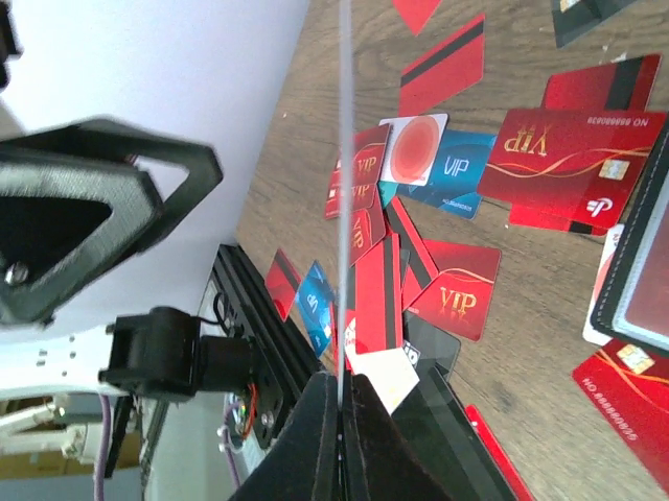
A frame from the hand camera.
The spot at (44, 94) appears at a camera distance of 21.8 inches.
Measured from the camera, the spot at (275, 30) is 25.4 inches away.
Given the spot at (462, 311) and the spot at (167, 282), the farther one from the lens is the spot at (167, 282).
Relative to the camera, the spot at (523, 119) sits at a depth of 9.2 inches.
